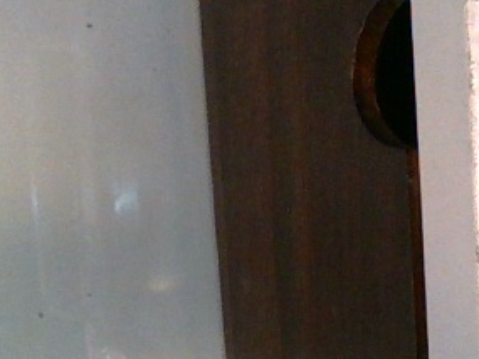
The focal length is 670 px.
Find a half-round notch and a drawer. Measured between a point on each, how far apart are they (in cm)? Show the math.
Half-round notch: pixel (385, 72), depth ~ 16.3 cm
Drawer: pixel (294, 250), depth ~ 20.5 cm
Difference in the image plane ~ 5.0 cm
Depth difference = 20.5 - 16.3 = 4.2 cm
Straight-line distance = sqrt(difference in the image plane**2 + depth difference**2) = sqrt(5.0**2 + 4.2**2) = 6.5 cm
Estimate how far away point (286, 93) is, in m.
0.202
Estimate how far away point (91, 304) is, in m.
0.236
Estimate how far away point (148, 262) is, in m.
0.248
